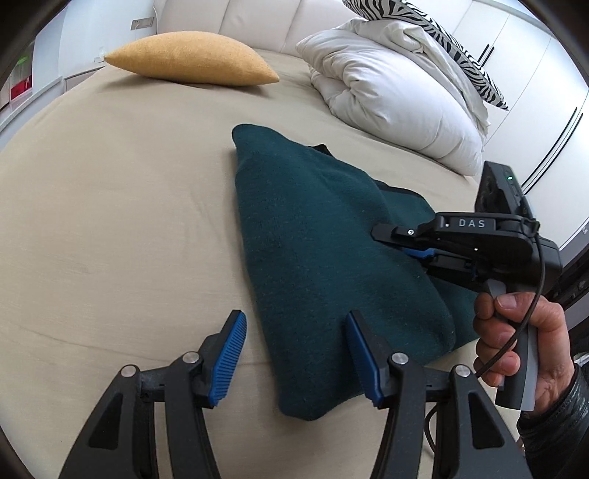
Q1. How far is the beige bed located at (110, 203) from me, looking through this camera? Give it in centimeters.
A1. 15.4

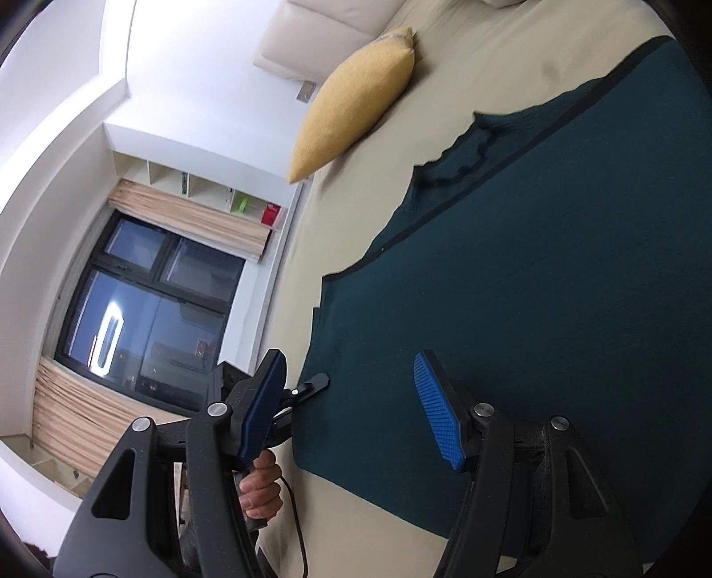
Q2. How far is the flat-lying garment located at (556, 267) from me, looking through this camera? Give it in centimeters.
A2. 10.0

